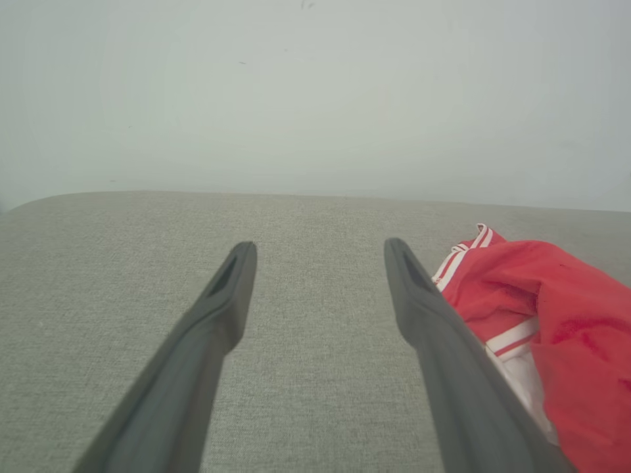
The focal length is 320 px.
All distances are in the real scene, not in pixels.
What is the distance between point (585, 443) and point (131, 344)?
0.957 feet

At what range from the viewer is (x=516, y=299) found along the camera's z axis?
9.80 inches

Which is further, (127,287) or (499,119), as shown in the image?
(499,119)

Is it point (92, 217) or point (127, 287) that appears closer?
point (127, 287)

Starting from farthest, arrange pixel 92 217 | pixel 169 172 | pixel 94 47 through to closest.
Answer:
pixel 169 172
pixel 94 47
pixel 92 217

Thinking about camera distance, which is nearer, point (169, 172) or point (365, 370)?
point (365, 370)

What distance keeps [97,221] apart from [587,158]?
872 millimetres

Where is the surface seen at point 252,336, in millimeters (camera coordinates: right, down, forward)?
(-49, 77, 251)

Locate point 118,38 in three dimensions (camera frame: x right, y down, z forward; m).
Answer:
(-0.318, -0.320, 0.512)

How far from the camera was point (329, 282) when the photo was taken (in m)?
0.302

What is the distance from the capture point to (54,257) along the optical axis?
1.072 ft

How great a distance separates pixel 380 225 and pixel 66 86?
58.7cm

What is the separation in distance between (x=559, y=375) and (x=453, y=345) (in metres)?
0.173

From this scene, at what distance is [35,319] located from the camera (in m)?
0.259

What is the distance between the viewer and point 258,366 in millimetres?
231

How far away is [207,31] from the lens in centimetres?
50.7

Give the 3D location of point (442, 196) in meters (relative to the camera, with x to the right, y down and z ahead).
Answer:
(0.269, -0.086, 0.665)

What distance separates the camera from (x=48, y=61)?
1.736 ft

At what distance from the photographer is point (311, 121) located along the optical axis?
582mm

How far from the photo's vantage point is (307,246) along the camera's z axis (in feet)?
1.143

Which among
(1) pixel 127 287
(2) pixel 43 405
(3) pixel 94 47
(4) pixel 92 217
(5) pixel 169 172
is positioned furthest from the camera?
(5) pixel 169 172

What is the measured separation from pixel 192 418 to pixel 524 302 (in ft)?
0.868

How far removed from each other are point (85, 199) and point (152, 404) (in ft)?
1.613
